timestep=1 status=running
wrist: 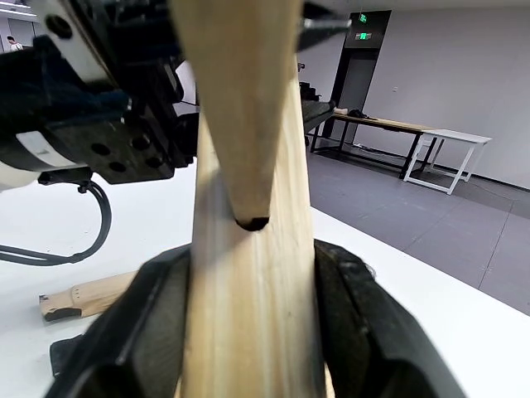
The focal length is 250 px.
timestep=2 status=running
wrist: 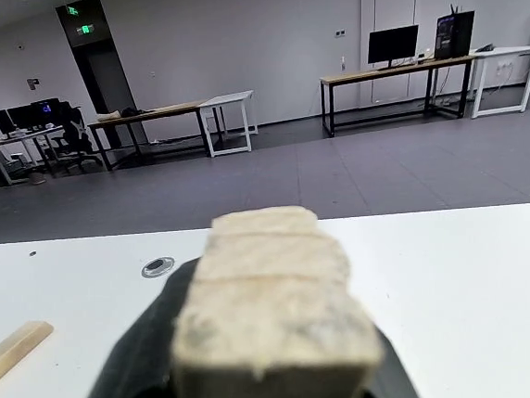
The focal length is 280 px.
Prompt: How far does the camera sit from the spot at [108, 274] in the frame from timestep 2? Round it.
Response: 40 centimetres.

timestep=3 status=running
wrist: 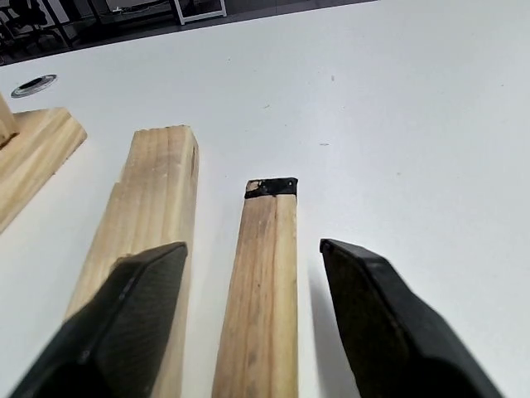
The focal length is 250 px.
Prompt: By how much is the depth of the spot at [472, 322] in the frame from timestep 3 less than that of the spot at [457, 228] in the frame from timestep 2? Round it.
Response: 27 centimetres.

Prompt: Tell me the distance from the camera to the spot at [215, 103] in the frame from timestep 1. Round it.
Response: 4 centimetres.

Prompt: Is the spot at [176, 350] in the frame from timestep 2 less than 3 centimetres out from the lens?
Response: No.

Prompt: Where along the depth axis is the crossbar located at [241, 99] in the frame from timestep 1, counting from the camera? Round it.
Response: 4 centimetres.

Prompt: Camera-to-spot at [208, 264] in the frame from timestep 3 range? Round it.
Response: 12 centimetres.

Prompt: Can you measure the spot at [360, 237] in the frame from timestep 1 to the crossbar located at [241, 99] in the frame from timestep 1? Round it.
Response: 49 centimetres.

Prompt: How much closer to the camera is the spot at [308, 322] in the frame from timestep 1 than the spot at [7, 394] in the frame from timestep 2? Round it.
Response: 19 centimetres.

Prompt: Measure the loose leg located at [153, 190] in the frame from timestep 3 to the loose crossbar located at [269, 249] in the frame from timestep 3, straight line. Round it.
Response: 7 centimetres.

